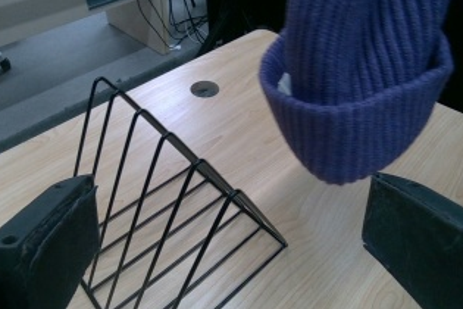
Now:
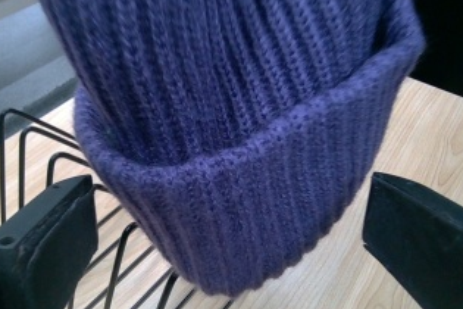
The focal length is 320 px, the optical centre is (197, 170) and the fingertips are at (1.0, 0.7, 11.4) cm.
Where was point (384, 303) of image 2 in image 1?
[396, 291]
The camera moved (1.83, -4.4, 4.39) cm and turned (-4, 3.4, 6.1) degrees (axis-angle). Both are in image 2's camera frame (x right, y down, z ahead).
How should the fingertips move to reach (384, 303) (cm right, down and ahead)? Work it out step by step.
Match in image 1: (396, 291)
Lens distortion: small
Without the rotation = (396, 291) rotated by (4, -3.4, -6.1) degrees = (377, 243)
Parallax in y = 243 − 303 = -60 px
Pixels from centre = 243 − 170 = 73 px
Depth = (focal length × move down − pixels from centre × move ahead) ÷ parallax = (320 × (-4.4) − 73 × 4.39) ÷ (-60) = (-1408 − 320.47) ÷ (-60) = -1728.47 ÷ (-60) = 28.8 cm
Right of the camera ≈ 17.0 cm
Down from the camera ≈ 12.1 cm
Offset = (right, down, depth) − fingertips = (17.0, 12.1, 28.8) − (1.0, 0.7, 11.4) = (16.0, 11.4, 17.4) cm
Between the fingers? no
